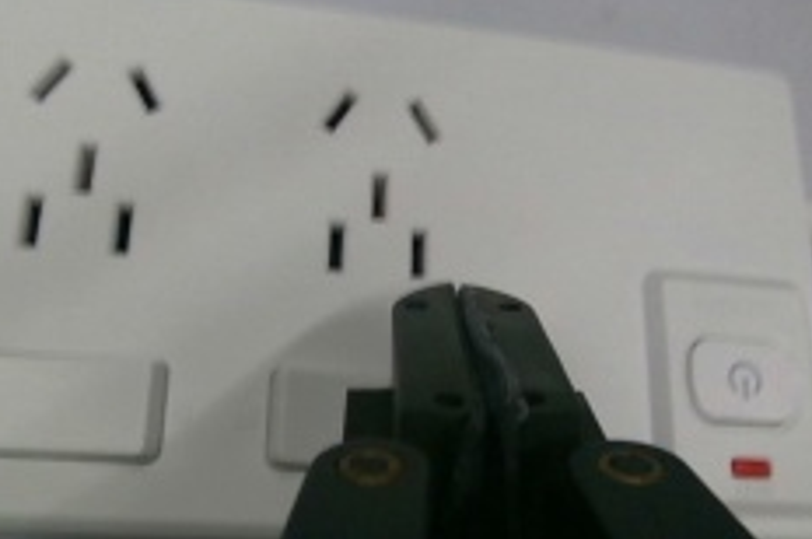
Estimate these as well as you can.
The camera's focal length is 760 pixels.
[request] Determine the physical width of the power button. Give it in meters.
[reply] Around 0.012 meters, I'd say.
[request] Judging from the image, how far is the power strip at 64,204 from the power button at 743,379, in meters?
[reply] Best guess: 0.106 meters.
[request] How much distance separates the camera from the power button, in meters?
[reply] 0.119 meters, roughly.
